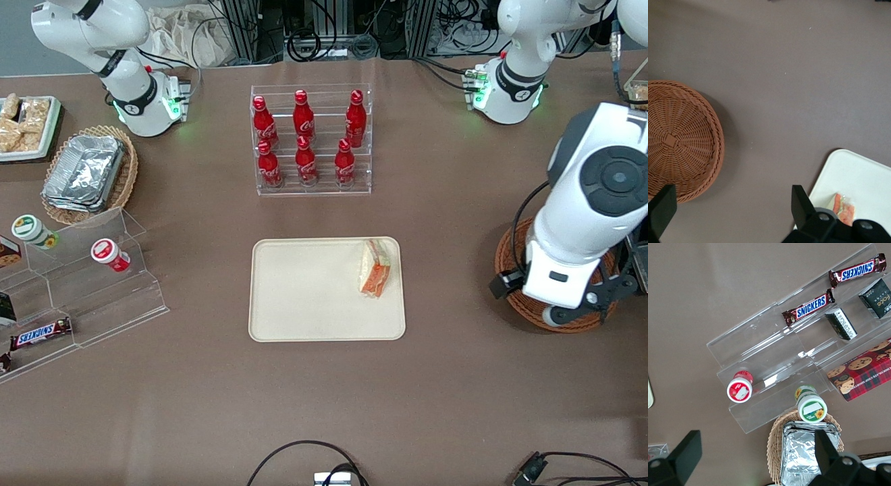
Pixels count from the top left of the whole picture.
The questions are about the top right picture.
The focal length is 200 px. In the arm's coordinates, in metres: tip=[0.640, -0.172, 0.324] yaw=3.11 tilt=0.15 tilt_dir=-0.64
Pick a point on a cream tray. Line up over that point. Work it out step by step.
Cream tray: pixel (870, 177)
Spot straight below the gripper: (760, 135)
Error right in the picture ~ 0.257 m
Error up in the picture ~ -0.098 m
Picture right, in the arm's axes = (cos(yaw), sin(yaw)) = (cos(3.11), sin(3.11)) = (-1.000, 0.032)
Picture up, in the arm's axes = (-sin(yaw), cos(yaw)) = (-0.032, -1.000)
Move = error right * picture right + error up * picture up = 0.257 * (-1.000, 0.032) + (-0.098) * (-0.032, -1.000) = (-0.254, 0.106) m
New position = tip + move = (0.640, -0.172) + (-0.254, 0.106) = (0.386, -0.066) m
Length of the move = sqrt((-0.254)**2 + 0.106**2) = 0.275 m
Lined up before moving (within 0.02 m)? 0.275 >= 0.02, so no
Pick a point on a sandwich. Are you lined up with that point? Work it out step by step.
Sandwich: pixel (844, 208)
Spot straight below the gripper: (760, 135)
Error right in the picture ~ 0.189 m
Error up in the picture ~ -0.160 m
Picture right, in the arm's axes = (cos(yaw), sin(yaw)) = (cos(3.11), sin(3.11)) = (-1.000, 0.032)
Picture up, in the arm's axes = (-sin(yaw), cos(yaw)) = (-0.032, -1.000)
Move = error right * picture right + error up * picture up = 0.189 * (-1.000, 0.032) + (-0.160) * (-0.032, -1.000) = (-0.184, 0.166) m
New position = tip + move = (0.640, -0.172) + (-0.184, 0.166) = (0.456, -0.006) m
Length of the move = sqrt((-0.184)**2 + 0.166**2) = 0.248 m
Lined up (within 0.02 m)? 0.248 >= 0.02, so no
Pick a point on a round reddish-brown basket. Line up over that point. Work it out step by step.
Round reddish-brown basket: pixel (665, 139)
Spot straight below the gripper: (760, 135)
Error right in the picture ~ -0.241 m
Error up in the picture ~ -0.011 m
Picture right, in the arm's axes = (cos(yaw), sin(yaw)) = (cos(3.11), sin(3.11)) = (-1.000, 0.032)
Picture up, in the arm's axes = (-sin(yaw), cos(yaw)) = (-0.032, -1.000)
Move = error right * picture right + error up * picture up = -0.241 * (-1.000, 0.032) + (-0.011) * (-0.032, -1.000) = (0.241, 0.003) m
New position = tip + move = (0.640, -0.172) + (0.241, 0.003) = (0.881, -0.169) m
Length of the move = sqrt(0.241**2 + 0.003**2) = 0.241 m
Lined up before moving (within 0.02 m)? 0.241 >= 0.02, so no
